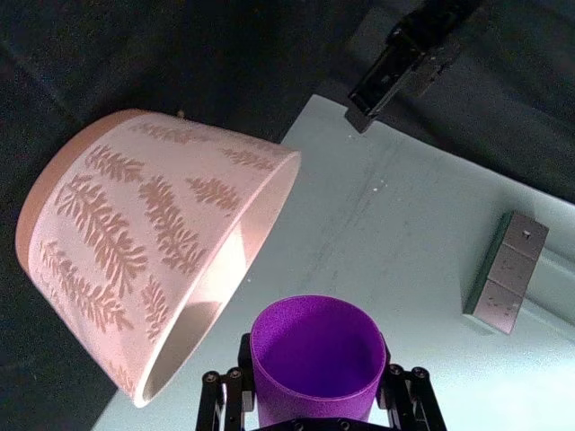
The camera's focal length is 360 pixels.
Query: So how far is the cup at pixel (316,359) from the leaf-patterned bowl at pixel (136,224) in centimetres? Answer in a sentence.
Result: Between the cup at pixel (316,359) and the leaf-patterned bowl at pixel (136,224), the distance is 10.2 centimeters.
Query: So how far is pixel (86,280) from pixel (267,200) in centimetres? Tell me briefly.
Result: Between pixel (86,280) and pixel (267,200), the distance is 11.4 centimeters.
Query: So how far is pixel (31,136) from pixel (197,372) in centimetres? Tell me briefly.
Result: Between pixel (31,136) and pixel (197,372), the distance is 68.1 centimeters.
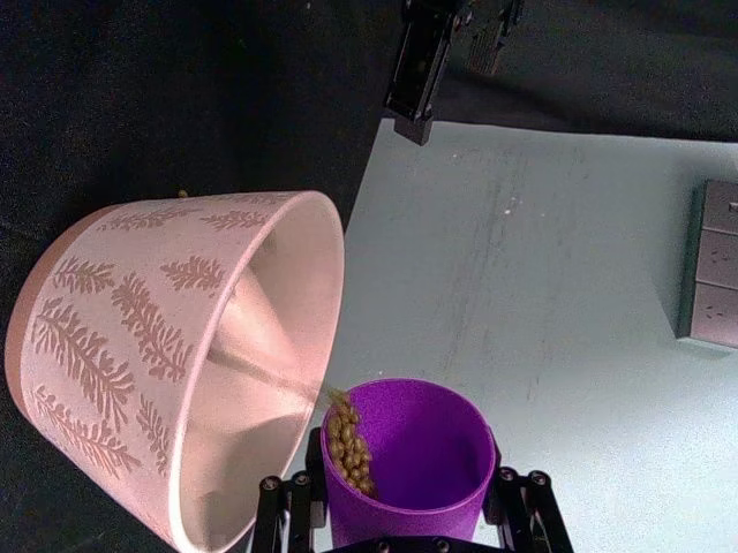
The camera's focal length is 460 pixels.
Query: So how far is pixel (148,100) from the cup at pixel (409,466) in centimetres? Answer in a sentence.
Result: Between pixel (148,100) and the cup at pixel (409,466), the distance is 17.6 centimeters.
Query: So how far is pixel (168,522) from the leaf-patterned bowl at pixel (104,334) in centimetres? Answer in a sentence.
Result: Between pixel (168,522) and the leaf-patterned bowl at pixel (104,334), the distance is 5.5 centimeters.
Query: So how far is pixel (562,100) from pixel (495,226) in centimetres? Tell me briefly.
Result: Between pixel (562,100) and pixel (495,226), the distance is 22.6 centimeters.
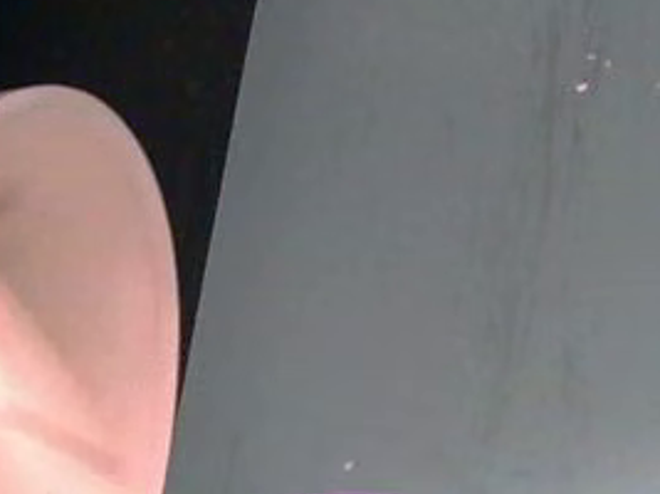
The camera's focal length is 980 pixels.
Query: So how far is pixel (236,8) from pixel (572,468) in centimetres? Tell me briefly.
Result: Between pixel (236,8) and pixel (572,468), the distance is 43.1 centimeters.
Query: So how far is pixel (399,480) from pixel (441,300) in centimetres? Tell me briefly.
Result: Between pixel (399,480) and pixel (441,300), the distance is 14.3 centimeters.
Query: So how far is pixel (334,458) from pixel (3,112) in centimetres? Tell me briefly.
Result: Between pixel (334,458) and pixel (3,112), the distance is 63.1 centimeters.
